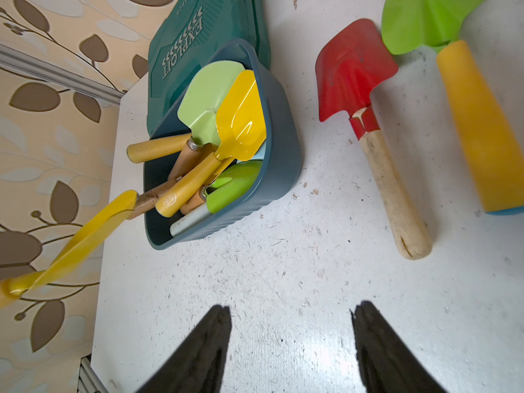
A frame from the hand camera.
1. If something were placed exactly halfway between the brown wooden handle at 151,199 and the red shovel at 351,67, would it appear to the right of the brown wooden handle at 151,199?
yes
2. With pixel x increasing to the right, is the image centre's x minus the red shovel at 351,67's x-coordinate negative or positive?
negative
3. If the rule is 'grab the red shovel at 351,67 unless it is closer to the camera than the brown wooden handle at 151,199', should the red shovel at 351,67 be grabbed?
no
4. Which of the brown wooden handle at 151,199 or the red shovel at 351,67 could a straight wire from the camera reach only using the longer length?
the brown wooden handle
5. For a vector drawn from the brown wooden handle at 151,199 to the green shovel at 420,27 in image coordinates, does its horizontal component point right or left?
right
